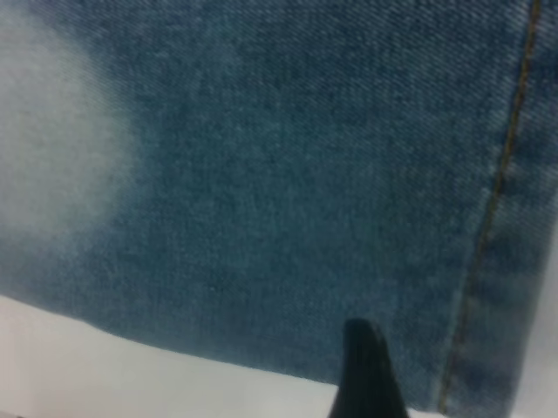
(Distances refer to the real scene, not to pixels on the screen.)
distance from the spot at pixel <216, 256> to the spot at pixel <477, 76>? Tell me briefly.
~8.7 cm

Which is nearer to us in this shot, the spot at pixel <478, 111> or the spot at pixel <155, 363>? Tell me briefly.
Looks like the spot at pixel <478, 111>.

Is the spot at pixel <53, 165> located more distant from the camera compared to the spot at pixel <248, 262>? Answer yes or no.
yes

